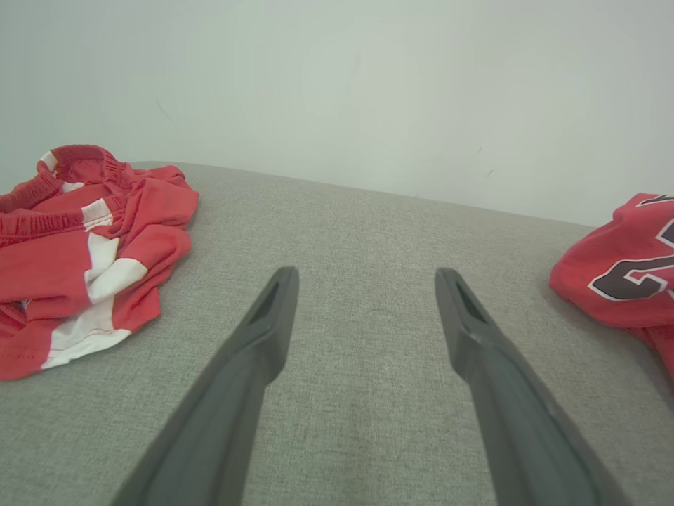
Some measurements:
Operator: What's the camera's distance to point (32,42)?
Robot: It's about 0.544 m away.
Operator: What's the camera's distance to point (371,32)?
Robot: It's about 0.508 m away.
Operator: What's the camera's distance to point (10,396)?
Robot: It's about 0.173 m away.
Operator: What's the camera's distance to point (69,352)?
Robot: It's about 0.189 m away.
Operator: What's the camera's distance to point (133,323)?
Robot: It's about 0.208 m away.
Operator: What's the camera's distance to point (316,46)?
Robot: It's about 0.524 m away.
